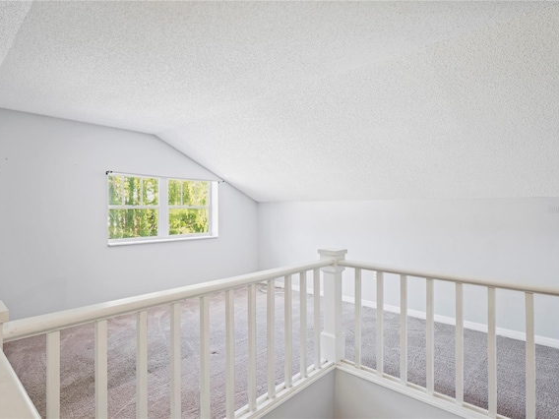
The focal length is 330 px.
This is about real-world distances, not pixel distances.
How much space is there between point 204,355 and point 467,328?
9.75ft

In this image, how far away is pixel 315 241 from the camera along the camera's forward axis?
15.4 ft

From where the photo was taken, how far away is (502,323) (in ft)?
10.7

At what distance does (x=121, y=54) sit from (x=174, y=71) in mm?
357

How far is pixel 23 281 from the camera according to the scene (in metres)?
3.17

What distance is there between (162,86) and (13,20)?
109cm

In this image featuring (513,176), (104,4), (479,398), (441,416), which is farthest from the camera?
(513,176)

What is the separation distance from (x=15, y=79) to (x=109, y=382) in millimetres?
2250

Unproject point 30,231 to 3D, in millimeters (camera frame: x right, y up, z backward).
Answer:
(-2466, -218, -3207)

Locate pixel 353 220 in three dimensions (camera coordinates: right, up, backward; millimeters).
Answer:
(946, -144, -4292)

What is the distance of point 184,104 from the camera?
2965 millimetres

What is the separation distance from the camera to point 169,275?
14.2 ft

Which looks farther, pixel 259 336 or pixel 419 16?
pixel 259 336

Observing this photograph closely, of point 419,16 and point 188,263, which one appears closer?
point 419,16

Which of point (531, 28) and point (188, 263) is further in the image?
point (188, 263)

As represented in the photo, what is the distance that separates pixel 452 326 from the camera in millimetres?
3437

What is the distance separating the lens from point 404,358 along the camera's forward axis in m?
1.98

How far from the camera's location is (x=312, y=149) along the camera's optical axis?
3.40 meters

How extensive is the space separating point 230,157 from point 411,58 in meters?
2.51

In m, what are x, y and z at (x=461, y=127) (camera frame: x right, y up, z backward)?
(1.34, 0.61, -2.51)

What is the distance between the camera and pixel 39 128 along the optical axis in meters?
3.27

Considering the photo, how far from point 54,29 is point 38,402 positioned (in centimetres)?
221

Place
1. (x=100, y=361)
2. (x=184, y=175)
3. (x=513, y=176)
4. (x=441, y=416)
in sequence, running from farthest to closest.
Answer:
(x=184, y=175)
(x=513, y=176)
(x=441, y=416)
(x=100, y=361)
